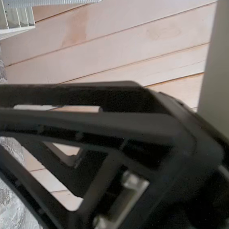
The spot at pixel (x=188, y=65) appears at a camera distance of 67.0 cm.
Judging by eye, the spot at pixel (x=39, y=21) is 60.7 cm from the camera.
As the crow flies, the spot at pixel (x=180, y=84) to the spot at pixel (x=182, y=20) is 11.5 cm.
Taking depth into account, the spot at pixel (x=155, y=60) and the spot at pixel (x=39, y=21) are 25.1 cm apart.
The depth of the spot at pixel (x=46, y=65) is 62.6 cm.
